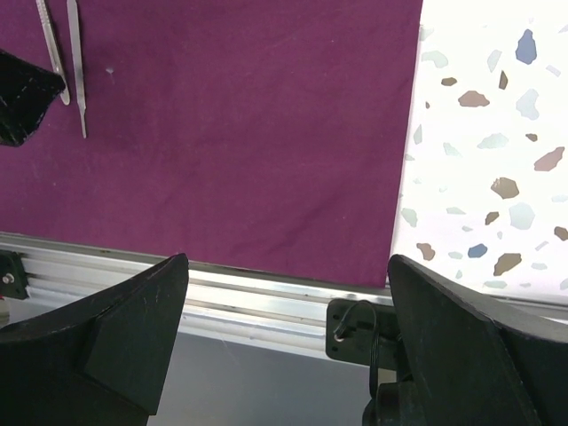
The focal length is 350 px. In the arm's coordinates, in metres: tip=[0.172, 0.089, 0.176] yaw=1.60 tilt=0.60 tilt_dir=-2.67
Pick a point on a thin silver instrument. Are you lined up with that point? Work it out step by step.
Thin silver instrument: pixel (44, 15)
Where the gripper would land if lowered vertically: (343, 176)
Offset right in the picture ≈ -0.278 m
Offset up in the picture ≈ 0.135 m
Picture right, in the arm's axes = (cos(yaw), sin(yaw)) = (cos(1.60), sin(1.60)) = (-0.029, 1.000)
Picture up, in the arm's axes = (-sin(yaw), cos(yaw)) = (-1.000, -0.029)
Move = offset right · picture right + offset up · picture up = -0.278 · (-0.029, 1.000) + 0.135 · (-1.000, -0.029) = (-0.127, -0.282) m
Target = tip + move = (0.172, 0.089) + (-0.127, -0.282) = (0.045, -0.193) m
Length of the move = √((-0.127)² + (-0.282)²) = 0.309 m
Lined up (within 0.02 m)? 0.309 ≥ 0.02, so no
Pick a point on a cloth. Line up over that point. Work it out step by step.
Cloth: pixel (243, 146)
Where the gripper would land if lowered vertically: (343, 176)
Offset right in the picture ≈ -0.090 m
Offset up in the picture ≈ 0.022 m
Picture right, in the arm's axes = (cos(yaw), sin(yaw)) = (cos(1.60), sin(1.60)) = (-0.029, 1.000)
Picture up, in the arm's axes = (-sin(yaw), cos(yaw)) = (-1.000, -0.029)
Move = offset right · picture right + offset up · picture up = -0.090 · (-0.029, 1.000) + 0.022 · (-1.000, -0.029) = (-0.019, -0.091) m
Target = tip + move = (0.172, 0.089) + (-0.019, -0.091) = (0.153, -0.002) m
Length of the move = √((-0.019)² + (-0.091)²) = 0.093 m
Lined up already (within 0.02 m)? 0.093 ≥ 0.02, so no
